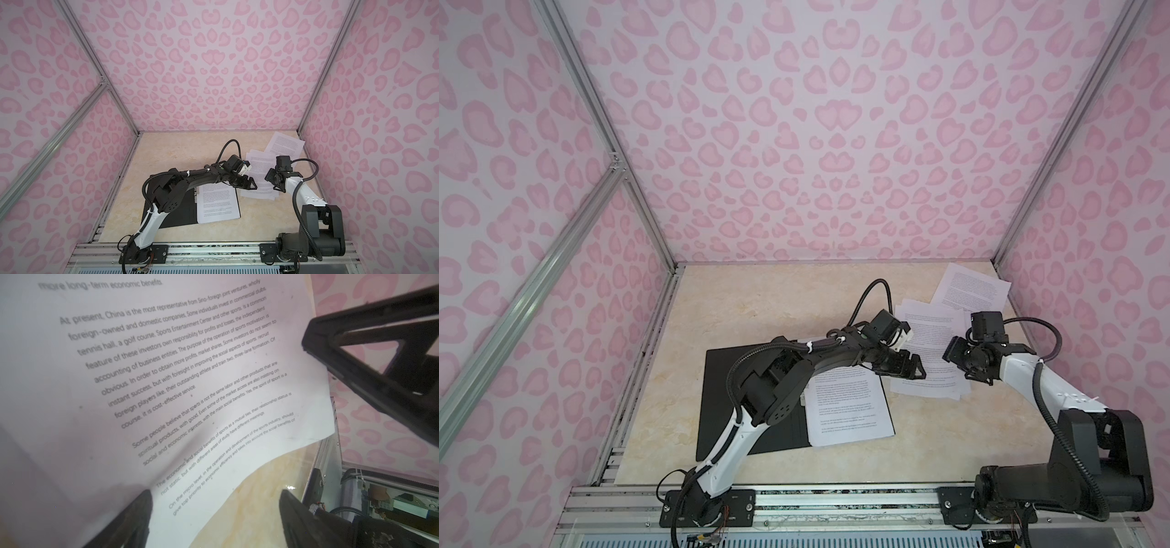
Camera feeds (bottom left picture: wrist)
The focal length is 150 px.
The remaining forward travel before the fingers are even with the top sheet located at 167,369 is 38 millimeters.
With the gripper as reference, the top sheet located at 167,369 sits to the left.
